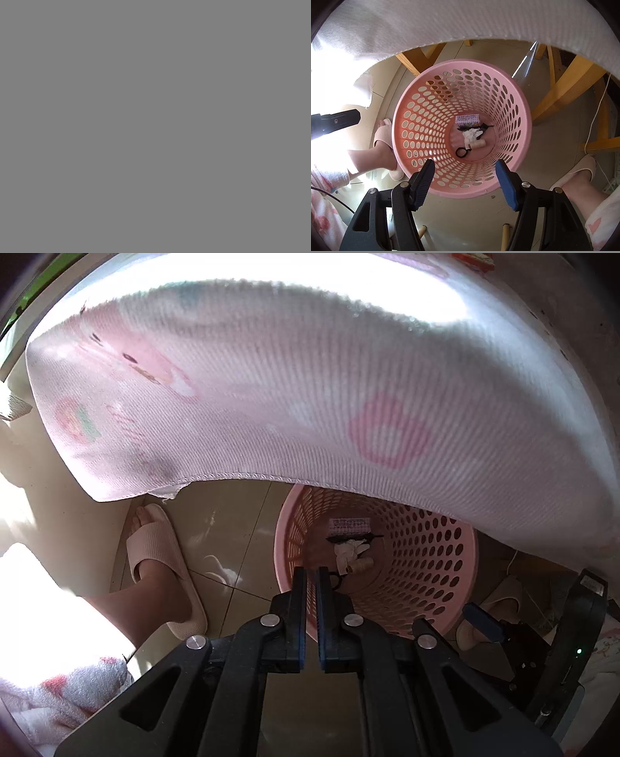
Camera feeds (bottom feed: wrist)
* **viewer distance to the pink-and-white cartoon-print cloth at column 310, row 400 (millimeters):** 46
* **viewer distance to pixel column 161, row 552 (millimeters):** 355
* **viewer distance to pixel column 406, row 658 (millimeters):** 62
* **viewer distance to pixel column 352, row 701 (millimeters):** 390
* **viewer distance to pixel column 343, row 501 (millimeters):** 406
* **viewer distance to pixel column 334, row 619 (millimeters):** 82
